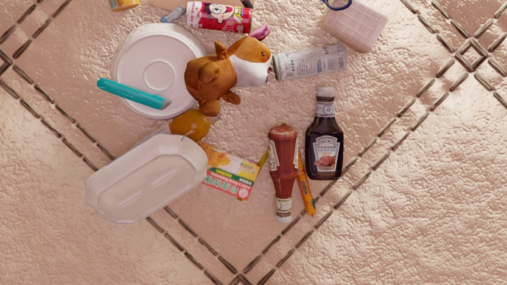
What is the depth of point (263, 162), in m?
1.17
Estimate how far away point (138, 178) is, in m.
1.10
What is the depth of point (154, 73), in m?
1.11
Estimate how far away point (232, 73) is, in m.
1.02
